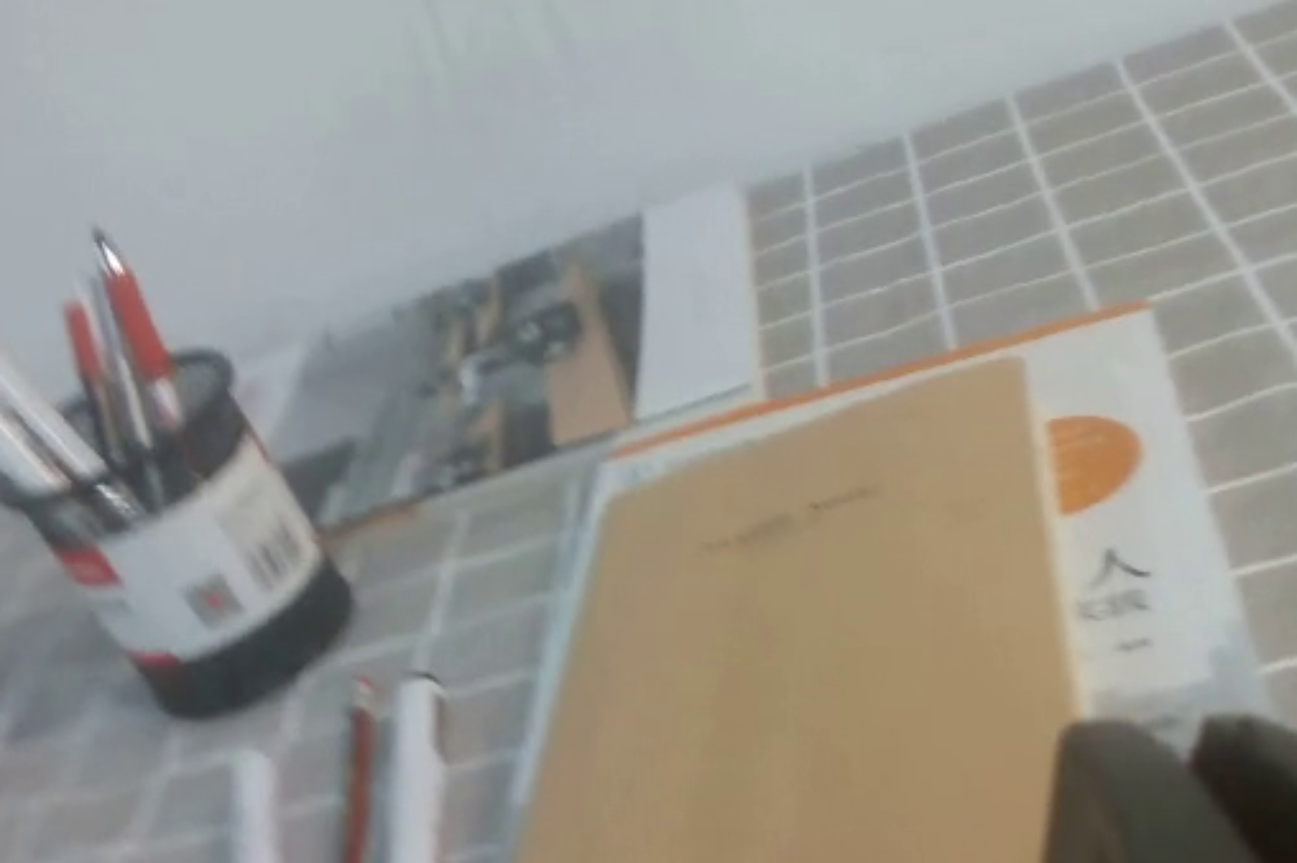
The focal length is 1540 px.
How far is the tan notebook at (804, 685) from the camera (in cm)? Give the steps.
Actual size ≈ 13.7 cm
Edge pixels: (550, 723), (1066, 647)
Size in pixels = √((1066 - 550)² + (723 - 647)²) = 522 px
Depth = focal length × actual size / size in pixels = 1540 × 13.7 / 522 = 40.4 cm
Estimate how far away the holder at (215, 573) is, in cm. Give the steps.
Actual size ≈ 9.7 cm
Edge pixels: (130, 458), (276, 688)
Size in pixels = √((276 - 130)² + (688 - 458)²) = 272 px
Depth = focal length × actual size / size in pixels = 1540 × 9.7 / 272 = 54.9 cm
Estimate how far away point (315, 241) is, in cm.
80.8
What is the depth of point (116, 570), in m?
0.518
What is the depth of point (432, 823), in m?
0.432
